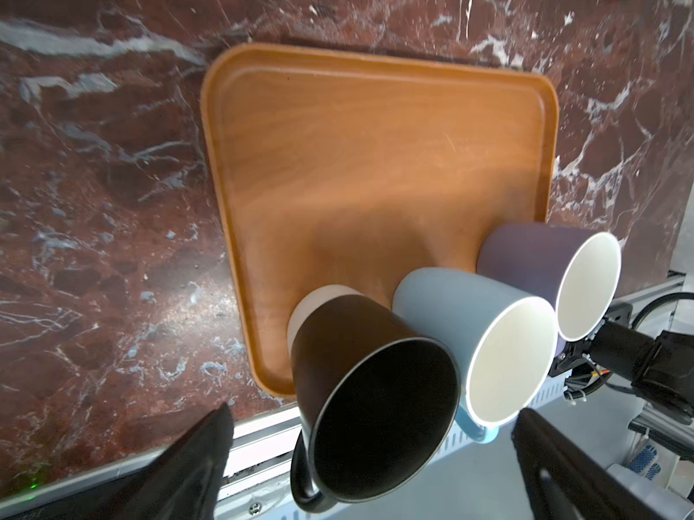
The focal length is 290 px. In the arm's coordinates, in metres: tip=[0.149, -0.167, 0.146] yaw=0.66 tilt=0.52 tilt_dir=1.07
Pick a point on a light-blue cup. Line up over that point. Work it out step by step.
Light-blue cup: pixel (473, 318)
Going straight down, the gripper lands at: (280, 287)
Error right in the image ≈ 0.093 m
Error up in the image ≈ -0.005 m
Image right, in the arm's axes = (cos(yaw), sin(yaw)) = (cos(0.66), sin(0.66)) = (0.790, 0.613)
Image up, in the arm's axes = (-sin(yaw), cos(yaw)) = (-0.613, 0.790)
Move = error right × image right + error up × image up = 0.093 × (0.790, 0.613) + (-0.005) × (-0.613, 0.790) = (0.077, 0.053) m
Target = tip + move = (0.149, -0.167) + (0.077, 0.053) = (0.226, -0.114) m
Distance to move = √(0.077² + 0.053²) = 0.093 m
Lined up before the move (within 0.02 m)? 0.093 ≥ 0.02, so no
